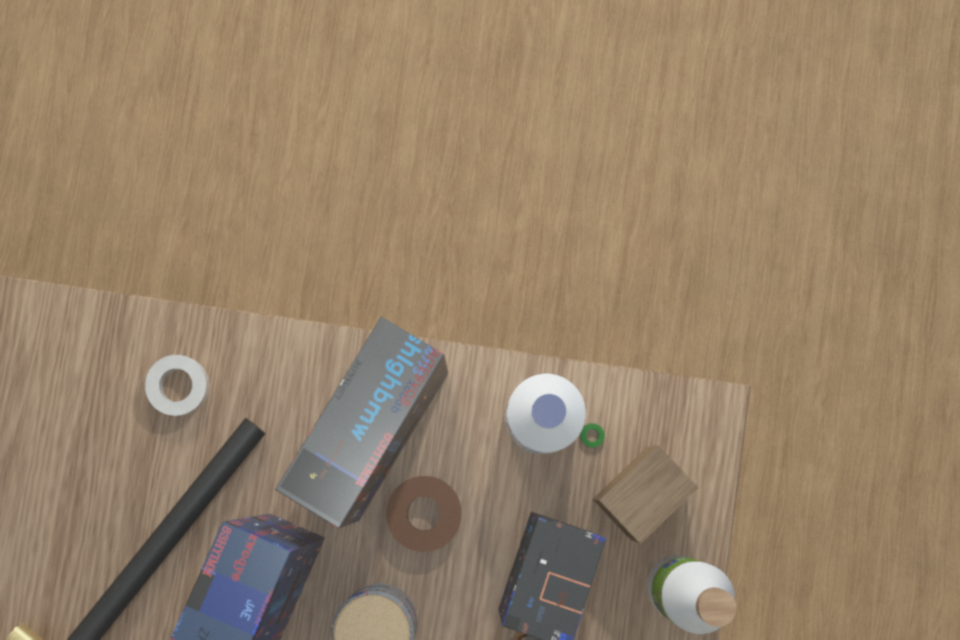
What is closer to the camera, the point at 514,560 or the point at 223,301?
the point at 514,560

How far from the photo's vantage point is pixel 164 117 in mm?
2202

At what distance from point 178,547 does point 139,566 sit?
4.3 cm

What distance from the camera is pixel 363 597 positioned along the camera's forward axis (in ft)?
4.31

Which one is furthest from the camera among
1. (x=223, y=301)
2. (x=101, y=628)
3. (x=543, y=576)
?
(x=223, y=301)

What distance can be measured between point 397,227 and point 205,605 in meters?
1.09

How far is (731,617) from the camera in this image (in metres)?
1.20

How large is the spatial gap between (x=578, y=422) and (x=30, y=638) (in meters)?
0.55

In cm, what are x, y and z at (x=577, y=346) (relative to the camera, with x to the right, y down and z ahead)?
(14.0, 3.8, 217.0)

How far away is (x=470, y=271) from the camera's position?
2181 millimetres

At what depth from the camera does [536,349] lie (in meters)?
2.17

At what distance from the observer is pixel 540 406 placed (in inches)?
51.27

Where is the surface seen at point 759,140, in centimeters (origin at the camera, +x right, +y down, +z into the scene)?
(40.8, -26.2, 220.4)

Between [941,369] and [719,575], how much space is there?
1.01m

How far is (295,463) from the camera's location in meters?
1.22

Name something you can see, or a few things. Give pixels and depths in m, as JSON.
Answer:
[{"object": "box", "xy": [550, 579], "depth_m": 1.265}, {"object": "gear", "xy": [586, 440], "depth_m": 1.438}]

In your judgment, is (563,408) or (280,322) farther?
(280,322)

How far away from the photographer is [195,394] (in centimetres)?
142.9
